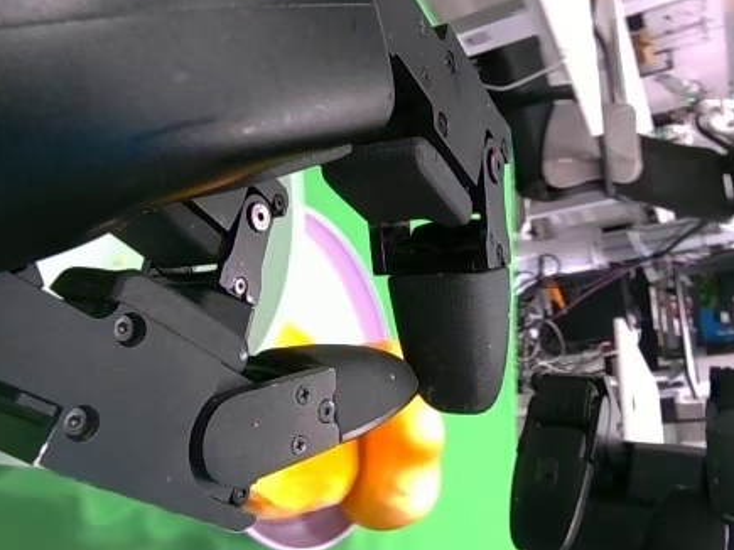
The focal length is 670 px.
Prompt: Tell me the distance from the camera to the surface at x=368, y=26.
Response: 0.100 m

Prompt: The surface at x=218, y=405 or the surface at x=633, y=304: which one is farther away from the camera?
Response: The surface at x=633, y=304

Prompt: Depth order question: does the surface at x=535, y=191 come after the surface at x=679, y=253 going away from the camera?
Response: Nope

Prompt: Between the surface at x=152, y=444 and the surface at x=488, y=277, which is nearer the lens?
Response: The surface at x=152, y=444

